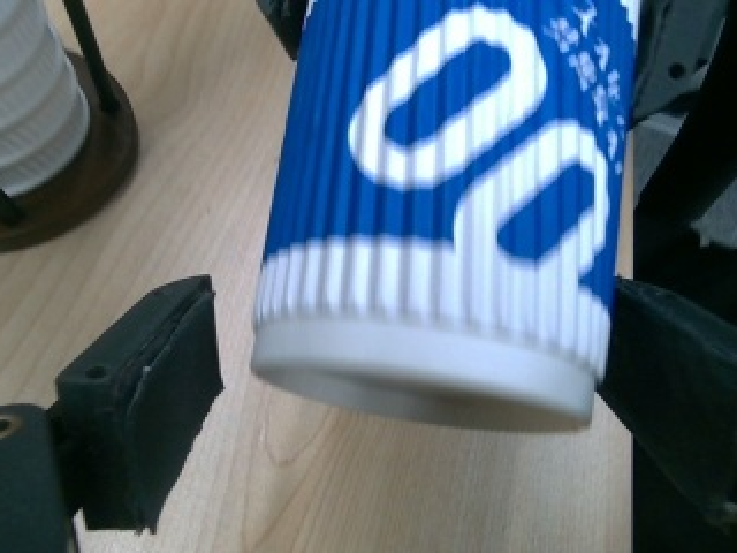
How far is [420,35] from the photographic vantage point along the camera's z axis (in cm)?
7.9

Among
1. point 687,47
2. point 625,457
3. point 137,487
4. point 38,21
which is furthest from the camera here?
point 625,457

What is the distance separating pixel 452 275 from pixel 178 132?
196mm

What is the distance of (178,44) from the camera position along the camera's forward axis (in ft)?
0.836

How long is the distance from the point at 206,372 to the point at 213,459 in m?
0.092

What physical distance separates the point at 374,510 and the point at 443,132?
0.136 meters

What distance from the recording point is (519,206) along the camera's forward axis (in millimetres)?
77

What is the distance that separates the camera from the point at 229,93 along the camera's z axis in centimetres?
24.5

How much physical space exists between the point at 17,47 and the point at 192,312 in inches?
5.31

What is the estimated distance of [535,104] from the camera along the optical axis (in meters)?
0.079

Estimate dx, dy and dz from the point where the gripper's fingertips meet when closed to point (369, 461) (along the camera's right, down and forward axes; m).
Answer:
(-0.006, 0.058, 0.061)

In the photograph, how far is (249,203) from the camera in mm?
217

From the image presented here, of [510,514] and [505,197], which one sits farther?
[510,514]

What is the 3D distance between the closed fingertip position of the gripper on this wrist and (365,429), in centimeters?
8.2

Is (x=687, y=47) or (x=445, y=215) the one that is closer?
(x=445, y=215)

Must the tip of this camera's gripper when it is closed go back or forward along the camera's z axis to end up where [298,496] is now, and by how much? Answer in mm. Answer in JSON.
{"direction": "forward", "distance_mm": 53}

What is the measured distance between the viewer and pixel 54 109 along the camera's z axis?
0.180 meters

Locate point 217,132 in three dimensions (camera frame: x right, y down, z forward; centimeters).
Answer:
(-7.1, -6.8, 23.2)

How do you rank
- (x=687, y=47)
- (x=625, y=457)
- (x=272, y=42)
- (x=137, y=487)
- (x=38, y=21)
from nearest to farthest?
1. (x=137, y=487)
2. (x=687, y=47)
3. (x=38, y=21)
4. (x=625, y=457)
5. (x=272, y=42)

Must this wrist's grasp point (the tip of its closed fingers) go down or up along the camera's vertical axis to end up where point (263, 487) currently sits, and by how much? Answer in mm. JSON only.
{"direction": "down", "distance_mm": 63}

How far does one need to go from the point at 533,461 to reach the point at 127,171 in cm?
20.0

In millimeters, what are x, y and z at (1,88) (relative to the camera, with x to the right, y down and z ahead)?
(-118, -60, 156)

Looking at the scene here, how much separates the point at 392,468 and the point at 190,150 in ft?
0.530

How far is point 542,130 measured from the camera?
0.079 m

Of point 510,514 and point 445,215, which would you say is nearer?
point 445,215

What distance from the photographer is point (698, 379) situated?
0.074 m

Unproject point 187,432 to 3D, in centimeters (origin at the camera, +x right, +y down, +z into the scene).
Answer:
(-3.1, 2.6, 8.3)
